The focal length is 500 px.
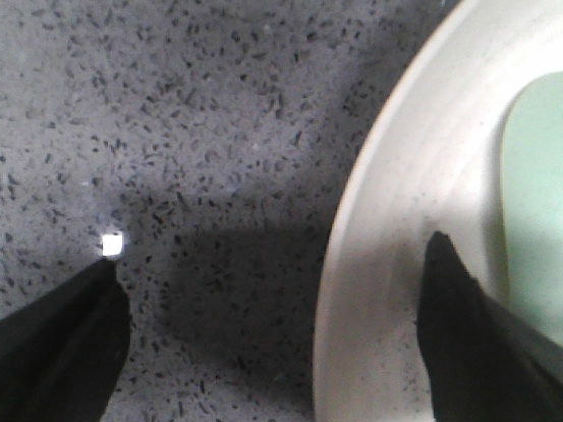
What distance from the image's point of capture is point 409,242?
0.419 feet

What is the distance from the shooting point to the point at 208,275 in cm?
13.4

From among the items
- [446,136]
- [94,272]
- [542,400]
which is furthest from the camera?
[446,136]

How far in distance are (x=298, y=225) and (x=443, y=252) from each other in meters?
0.039

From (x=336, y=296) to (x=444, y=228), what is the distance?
3.8cm

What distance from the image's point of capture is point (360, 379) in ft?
0.407

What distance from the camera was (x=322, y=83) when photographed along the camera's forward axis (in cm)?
13.1

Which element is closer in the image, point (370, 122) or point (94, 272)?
point (94, 272)

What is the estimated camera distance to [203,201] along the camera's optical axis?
13.3 centimetres

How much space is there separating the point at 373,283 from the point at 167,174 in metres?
0.060

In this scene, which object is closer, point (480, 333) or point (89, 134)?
point (480, 333)

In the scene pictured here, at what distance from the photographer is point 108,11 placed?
127 millimetres

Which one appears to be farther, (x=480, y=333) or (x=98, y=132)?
(x=98, y=132)

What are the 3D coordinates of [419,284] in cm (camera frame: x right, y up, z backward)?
(3.6, -1.9, -13.0)

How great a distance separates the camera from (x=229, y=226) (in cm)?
13.3

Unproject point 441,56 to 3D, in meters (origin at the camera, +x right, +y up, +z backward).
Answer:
(0.033, 0.032, -0.102)

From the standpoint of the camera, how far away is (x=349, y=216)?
0.343 ft

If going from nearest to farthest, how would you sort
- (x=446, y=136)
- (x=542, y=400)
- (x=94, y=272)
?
(x=542, y=400) < (x=94, y=272) < (x=446, y=136)

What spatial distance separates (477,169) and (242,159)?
6.1 cm

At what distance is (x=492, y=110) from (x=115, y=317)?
101 mm

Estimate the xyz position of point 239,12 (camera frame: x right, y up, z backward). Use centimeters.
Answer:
(-1.1, 5.1, -12.8)

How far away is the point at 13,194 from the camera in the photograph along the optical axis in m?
0.131

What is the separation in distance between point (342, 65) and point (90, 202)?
0.075 metres
